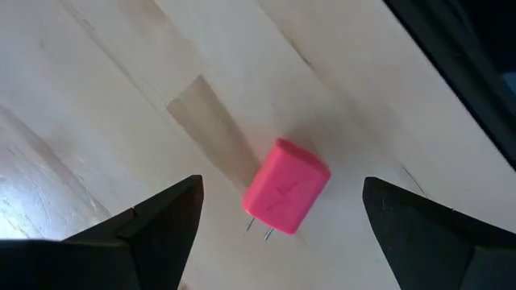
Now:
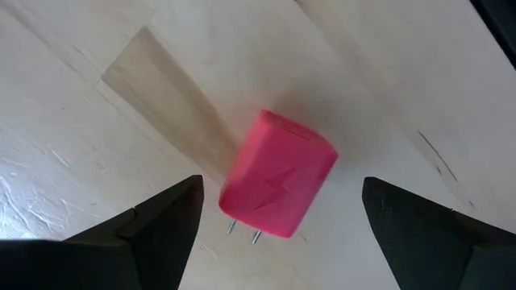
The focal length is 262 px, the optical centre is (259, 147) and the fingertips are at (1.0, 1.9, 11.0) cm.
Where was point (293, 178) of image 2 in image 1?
[296, 189]
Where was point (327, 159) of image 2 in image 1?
[323, 177]
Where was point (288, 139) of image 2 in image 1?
[294, 160]
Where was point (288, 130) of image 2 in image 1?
[295, 154]
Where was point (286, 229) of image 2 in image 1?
[290, 226]
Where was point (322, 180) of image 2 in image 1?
[318, 192]
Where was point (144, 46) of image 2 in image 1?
[199, 89]
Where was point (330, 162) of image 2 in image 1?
[325, 179]
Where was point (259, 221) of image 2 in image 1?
[270, 218]
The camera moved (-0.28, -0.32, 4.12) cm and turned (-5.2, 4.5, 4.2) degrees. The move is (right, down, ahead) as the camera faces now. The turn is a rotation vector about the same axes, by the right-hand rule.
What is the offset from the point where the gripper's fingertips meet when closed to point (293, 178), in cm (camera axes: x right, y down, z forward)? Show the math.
In image 1: (296, 189)
Lens distortion: small
Without the rotation = (296, 189) rotated by (5.2, -4.5, -4.2) degrees = (277, 163)
Parallax in x = 277 - 293 = -16 px
Pixels from centre = 277 - 259 = 18 px
Depth = (focal length * move right - pixels from centre * move ahead) / parallax = (262 * (-0.28) - 18 * 4.12) / (-16) = (-73.36 - 74.16) / (-16) = -147.52 / (-16) = 9.2 cm
Right of the camera = (x - centre x) * depth / focal length = (293 - 259) * 9.2 / 262 = 1.2 cm
Down from the camera = (y - centre y) * depth / focal length = (178 - 147) * 9.2 / 262 = 1.1 cm
Offset = (right, down, depth) - fingertips = (1.2, 1.1, 9.2) - (1.0, 1.9, 11.0) = (0.2, -0.8, -1.8) cm
Between the fingers? maybe
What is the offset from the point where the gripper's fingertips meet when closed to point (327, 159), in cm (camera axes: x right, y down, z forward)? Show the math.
In image 1: (323, 177)
Lens distortion: small
Without the rotation = (323, 177) rotated by (5.2, -4.5, -4.2) degrees = (302, 149)
Parallax in x = 302 - 327 = -25 px
Pixels from centre = 302 - 259 = 43 px
Depth = (focal length * move right - pixels from centre * move ahead) / parallax = (262 * (-0.28) - 43 * 4.12) / (-25) = (-73.36 - 177.16) / (-25) = -250.52 / (-25) = 10.0 cm
Right of the camera = (x - centre x) * depth / focal length = (327 - 259) * 10.0 / 262 = 2.6 cm
Down from the camera = (y - centre y) * depth / focal length = (159 - 147) * 10.0 / 262 = 0.5 cm
Offset = (right, down, depth) - fingertips = (2.6, 0.5, 10.0) - (1.0, 1.9, 11.0) = (1.6, -1.4, -1.0) cm
Between the fingers? maybe
